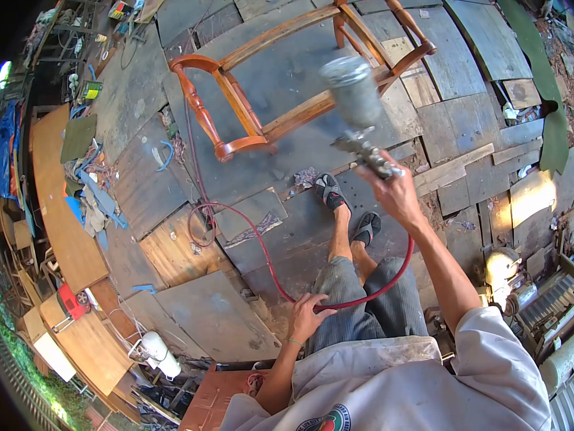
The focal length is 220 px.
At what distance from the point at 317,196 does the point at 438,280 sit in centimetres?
78.6

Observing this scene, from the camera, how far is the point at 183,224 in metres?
1.303

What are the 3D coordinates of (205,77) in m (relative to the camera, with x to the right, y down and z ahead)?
(-0.495, -0.796, 1.038)

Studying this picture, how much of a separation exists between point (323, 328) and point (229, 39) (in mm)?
1412

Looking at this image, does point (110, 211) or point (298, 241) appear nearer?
point (298, 241)

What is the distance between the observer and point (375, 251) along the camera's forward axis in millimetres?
1131

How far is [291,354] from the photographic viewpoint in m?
0.431

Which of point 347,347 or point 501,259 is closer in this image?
point 347,347

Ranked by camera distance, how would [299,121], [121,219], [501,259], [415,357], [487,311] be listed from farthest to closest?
[121,219]
[501,259]
[299,121]
[415,357]
[487,311]

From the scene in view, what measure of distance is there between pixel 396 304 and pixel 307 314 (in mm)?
243

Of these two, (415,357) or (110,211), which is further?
(110,211)

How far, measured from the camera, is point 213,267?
138.3 cm

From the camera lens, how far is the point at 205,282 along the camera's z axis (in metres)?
1.296

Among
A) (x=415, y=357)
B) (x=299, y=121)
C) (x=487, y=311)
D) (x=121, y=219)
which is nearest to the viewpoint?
(x=487, y=311)

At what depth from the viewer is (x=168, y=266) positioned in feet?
4.774

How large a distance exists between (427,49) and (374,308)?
74.0 cm

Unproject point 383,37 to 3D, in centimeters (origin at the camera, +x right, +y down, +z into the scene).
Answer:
(49.6, -97.9, 81.7)

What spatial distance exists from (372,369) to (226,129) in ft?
3.858

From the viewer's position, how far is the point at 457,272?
26.9cm

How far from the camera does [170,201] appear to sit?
49.89 inches

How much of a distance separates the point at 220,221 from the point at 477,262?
5.573 feet

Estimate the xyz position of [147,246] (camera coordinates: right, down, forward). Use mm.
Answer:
(-1078, 227, 1435)

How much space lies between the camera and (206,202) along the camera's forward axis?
3.970 feet
